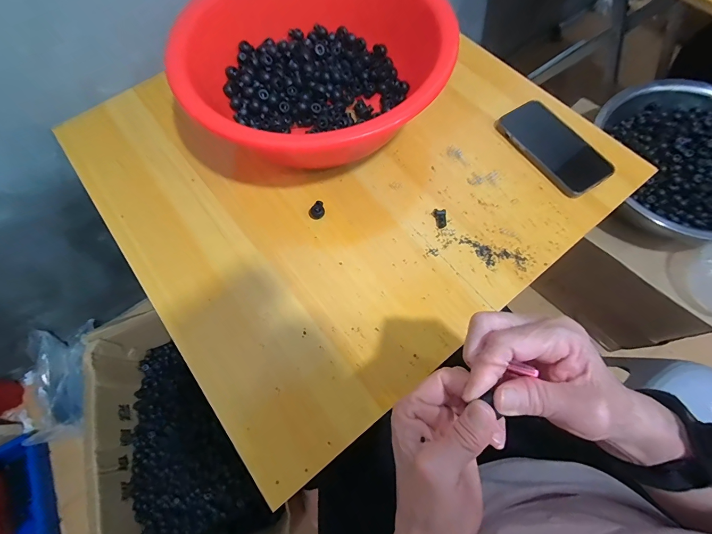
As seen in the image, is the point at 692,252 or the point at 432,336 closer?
the point at 432,336

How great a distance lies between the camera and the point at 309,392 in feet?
1.153

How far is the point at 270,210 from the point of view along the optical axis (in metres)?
0.436

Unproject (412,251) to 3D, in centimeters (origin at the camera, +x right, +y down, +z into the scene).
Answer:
(6.8, -1.9, 40.8)

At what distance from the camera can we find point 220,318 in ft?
1.257

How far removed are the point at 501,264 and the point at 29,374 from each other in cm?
109.4

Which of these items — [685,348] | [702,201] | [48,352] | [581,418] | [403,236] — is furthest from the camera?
[685,348]

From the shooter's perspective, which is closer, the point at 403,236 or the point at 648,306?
the point at 403,236

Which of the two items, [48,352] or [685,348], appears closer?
[48,352]

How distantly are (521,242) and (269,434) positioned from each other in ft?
1.151

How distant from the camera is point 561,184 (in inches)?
16.71

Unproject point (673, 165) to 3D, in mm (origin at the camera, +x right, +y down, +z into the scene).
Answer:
(573, -184, 613)

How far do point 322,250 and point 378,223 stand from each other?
0.077 metres

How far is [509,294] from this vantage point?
1.255 feet

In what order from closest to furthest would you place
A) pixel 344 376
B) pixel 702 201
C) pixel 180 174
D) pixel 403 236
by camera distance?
pixel 344 376
pixel 403 236
pixel 180 174
pixel 702 201

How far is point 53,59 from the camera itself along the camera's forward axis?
45.6cm

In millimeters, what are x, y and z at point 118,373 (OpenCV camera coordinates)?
(-508, 228, 727)

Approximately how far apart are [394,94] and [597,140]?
0.901ft

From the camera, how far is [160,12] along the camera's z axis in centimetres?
53.4

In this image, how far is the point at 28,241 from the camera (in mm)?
596

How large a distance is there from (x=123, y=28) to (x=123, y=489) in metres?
0.798

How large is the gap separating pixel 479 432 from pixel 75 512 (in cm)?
97.9

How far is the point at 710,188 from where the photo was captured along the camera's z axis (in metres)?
0.603
